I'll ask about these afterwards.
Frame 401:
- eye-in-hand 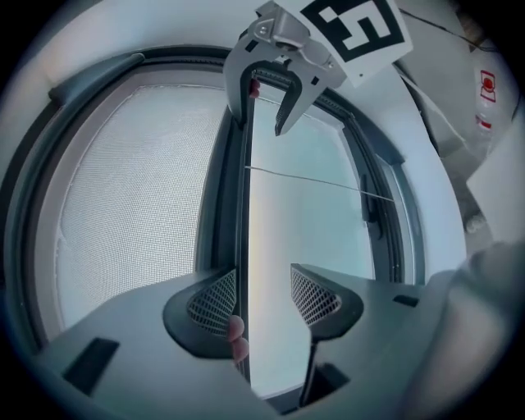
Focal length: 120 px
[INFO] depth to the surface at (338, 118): 36.8 cm.
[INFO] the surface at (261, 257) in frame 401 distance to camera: 18.2 cm.
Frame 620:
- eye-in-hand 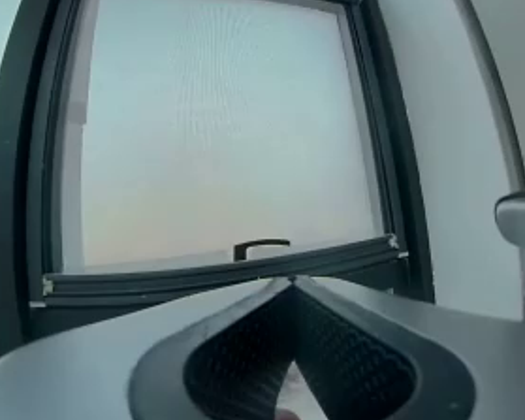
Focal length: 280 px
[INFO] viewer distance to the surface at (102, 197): 59.1 cm.
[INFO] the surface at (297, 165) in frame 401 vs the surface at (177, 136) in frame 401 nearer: The surface at (177, 136) in frame 401.
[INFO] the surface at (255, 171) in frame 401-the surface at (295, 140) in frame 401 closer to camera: The surface at (255, 171) in frame 401.
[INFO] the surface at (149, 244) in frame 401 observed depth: 13.4 cm.
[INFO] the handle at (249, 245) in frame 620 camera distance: 63.9 cm.
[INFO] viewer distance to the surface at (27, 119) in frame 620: 46.1 cm.
